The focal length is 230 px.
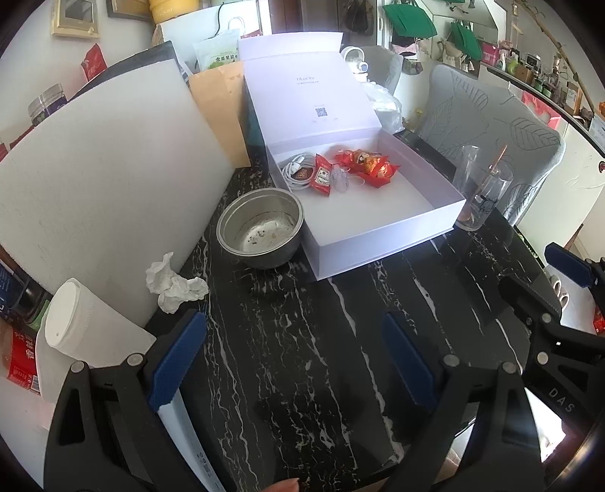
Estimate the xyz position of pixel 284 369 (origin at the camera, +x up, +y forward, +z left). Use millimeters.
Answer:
(-122, 203, 9)

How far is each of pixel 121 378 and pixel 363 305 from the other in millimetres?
230

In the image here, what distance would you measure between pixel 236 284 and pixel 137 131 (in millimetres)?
217

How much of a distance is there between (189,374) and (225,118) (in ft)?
1.23

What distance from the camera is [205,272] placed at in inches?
10.99

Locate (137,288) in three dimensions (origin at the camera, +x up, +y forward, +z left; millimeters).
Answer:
(-51, 214, 176)

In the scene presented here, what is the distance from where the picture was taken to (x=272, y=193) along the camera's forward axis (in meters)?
0.28

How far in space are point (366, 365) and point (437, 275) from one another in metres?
0.14

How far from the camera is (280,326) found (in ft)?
0.76

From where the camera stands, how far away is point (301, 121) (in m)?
0.36

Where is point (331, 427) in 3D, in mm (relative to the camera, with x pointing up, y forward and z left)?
(-169, 162, -34)

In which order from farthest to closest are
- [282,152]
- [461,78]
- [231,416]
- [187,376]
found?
[461,78] > [282,152] > [187,376] > [231,416]

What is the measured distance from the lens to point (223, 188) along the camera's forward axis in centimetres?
37.5

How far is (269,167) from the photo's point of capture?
0.38 metres

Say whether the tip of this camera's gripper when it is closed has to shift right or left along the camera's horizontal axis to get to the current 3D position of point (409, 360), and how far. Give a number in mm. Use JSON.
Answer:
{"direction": "right", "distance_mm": 46}

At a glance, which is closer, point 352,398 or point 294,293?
point 352,398

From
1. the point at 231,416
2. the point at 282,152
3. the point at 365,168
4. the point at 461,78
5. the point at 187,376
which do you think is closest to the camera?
the point at 231,416

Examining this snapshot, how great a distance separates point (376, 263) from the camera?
0.888ft

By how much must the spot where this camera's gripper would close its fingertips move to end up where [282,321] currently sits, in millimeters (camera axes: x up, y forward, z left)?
(-47, 105, 12)

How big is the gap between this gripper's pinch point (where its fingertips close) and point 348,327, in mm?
121

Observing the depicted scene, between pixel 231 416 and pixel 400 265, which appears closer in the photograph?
pixel 231 416

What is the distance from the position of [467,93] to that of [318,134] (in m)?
0.50

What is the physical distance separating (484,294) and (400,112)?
1.287 feet

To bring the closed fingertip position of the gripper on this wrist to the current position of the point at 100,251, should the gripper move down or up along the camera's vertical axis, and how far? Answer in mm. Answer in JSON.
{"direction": "up", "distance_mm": 27}

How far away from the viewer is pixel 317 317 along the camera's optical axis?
23.5 cm

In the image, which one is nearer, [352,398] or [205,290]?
[352,398]

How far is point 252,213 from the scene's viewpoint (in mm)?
298
